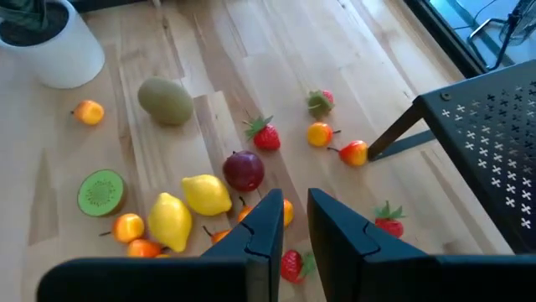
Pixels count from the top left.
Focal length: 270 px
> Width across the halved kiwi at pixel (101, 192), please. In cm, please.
4.8 cm
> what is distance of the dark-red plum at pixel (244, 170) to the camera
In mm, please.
300 mm
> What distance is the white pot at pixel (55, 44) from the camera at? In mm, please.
323 mm
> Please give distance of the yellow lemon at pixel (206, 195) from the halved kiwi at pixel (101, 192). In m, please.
0.113 m
